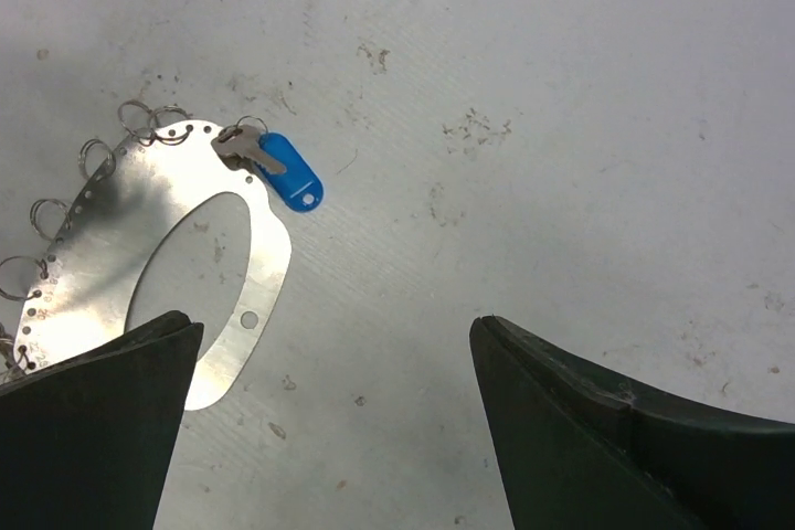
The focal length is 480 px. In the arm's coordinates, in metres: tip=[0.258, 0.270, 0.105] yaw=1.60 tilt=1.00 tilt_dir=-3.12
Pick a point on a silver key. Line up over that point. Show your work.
Silver key: at (236, 140)
Where the gripper would land: (335, 323)
Offset right in the image ≈ -0.053 m
Offset up in the image ≈ 0.099 m
Image right, in the arm's axes = (cos(yaw), sin(yaw)) = (cos(1.60), sin(1.60)) = (-0.029, 1.000)
Image up, in the arm's axes = (-sin(yaw), cos(yaw)) = (-1.000, -0.029)
Move = offset right × image right + offset up × image up = -0.053 × (-0.029, 1.000) + 0.099 × (-1.000, -0.029) = (-0.097, -0.056) m
New position = tip + move = (0.258, 0.270) + (-0.097, -0.056) = (0.161, 0.214) m
Length of the move = √((-0.097)² + (-0.056)²) = 0.112 m
Lined up already (within 0.02 m)? 0.112 ≥ 0.02, so no
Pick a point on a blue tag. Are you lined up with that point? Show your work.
Blue tag: at (298, 187)
Where the gripper would land: (335, 323)
Offset right in the image ≈ -0.019 m
Offset up in the image ≈ 0.073 m
Image right, in the arm's axes = (cos(yaw), sin(yaw)) = (cos(1.60), sin(1.60)) = (-0.029, 1.000)
Image up, in the arm's axes = (-sin(yaw), cos(yaw)) = (-1.000, -0.029)
Move = offset right × image right + offset up × image up = -0.019 × (-0.029, 1.000) + 0.073 × (-1.000, -0.029) = (-0.072, -0.021) m
New position = tip + move = (0.258, 0.270) + (-0.072, -0.021) = (0.186, 0.249) m
Length of the move = √((-0.072)² + (-0.021)²) = 0.075 m
Lined up (within 0.02 m)? 0.075 ≥ 0.02, so no
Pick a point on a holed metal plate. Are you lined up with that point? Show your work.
Holed metal plate: at (129, 207)
Where the gripper would land: (335, 323)
Offset right in the image ≈ -0.110 m
Offset up in the image ≈ 0.062 m
Image right, in the arm's axes = (cos(yaw), sin(yaw)) = (cos(1.60), sin(1.60)) = (-0.029, 1.000)
Image up, in the arm's axes = (-sin(yaw), cos(yaw)) = (-1.000, -0.029)
Move = offset right × image right + offset up × image up = -0.110 × (-0.029, 1.000) + 0.062 × (-1.000, -0.029) = (-0.059, -0.112) m
New position = tip + move = (0.258, 0.270) + (-0.059, -0.112) = (0.199, 0.158) m
Length of the move = √((-0.059)² + (-0.112)²) = 0.127 m
Lined up (within 0.02 m)? 0.127 ≥ 0.02, so no
